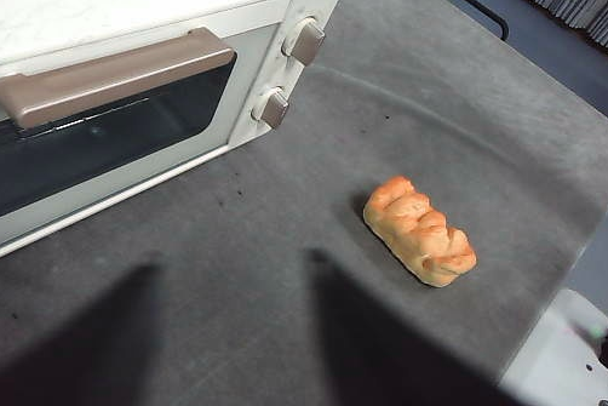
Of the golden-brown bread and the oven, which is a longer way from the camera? The golden-brown bread
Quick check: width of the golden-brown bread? 6.0 centimetres
